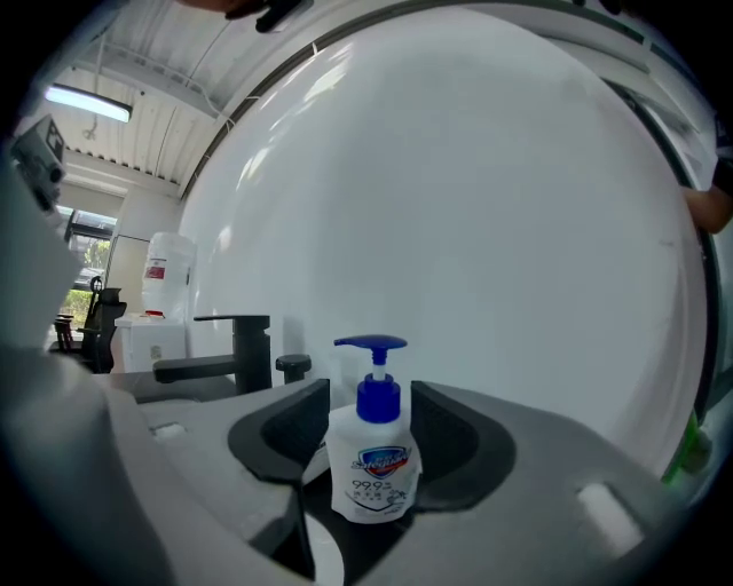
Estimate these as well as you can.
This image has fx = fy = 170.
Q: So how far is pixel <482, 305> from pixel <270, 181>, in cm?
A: Approximately 49.8 centimetres.
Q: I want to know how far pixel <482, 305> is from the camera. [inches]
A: Approximately 5.8 inches.
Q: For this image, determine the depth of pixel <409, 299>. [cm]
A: Approximately 18.0 centimetres.
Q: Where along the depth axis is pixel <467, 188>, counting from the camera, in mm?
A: Approximately 159 millimetres.
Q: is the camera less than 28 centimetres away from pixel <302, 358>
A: Yes.
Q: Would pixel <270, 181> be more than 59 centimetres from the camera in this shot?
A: No.
